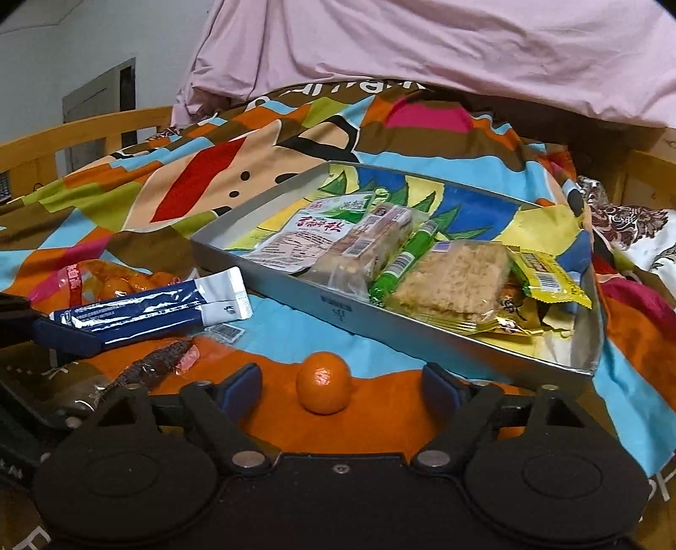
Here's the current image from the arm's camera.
How much farther from the viewer is the pink sheet at (423, 55) than the grey metal tray at (380, 322) (inches)? Roughly is fine. Just the number.
12
From the camera, how far is the orange snack bag at (114, 279) (inches)? Roughly is fine. Just the number.
9
Report the depth value at the small orange at (323, 383). Answer in inches. Roughly is fine. Just the number.
6
